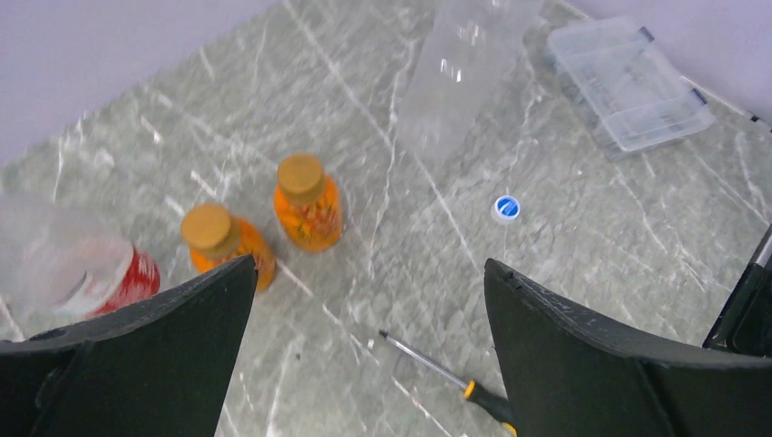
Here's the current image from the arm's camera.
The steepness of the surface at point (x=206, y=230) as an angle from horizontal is 2°.
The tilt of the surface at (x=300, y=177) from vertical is 87°.
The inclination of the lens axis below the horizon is 65°.
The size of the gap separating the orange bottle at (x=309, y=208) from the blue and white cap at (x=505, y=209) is 175mm.
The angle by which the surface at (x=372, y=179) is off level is 0°.
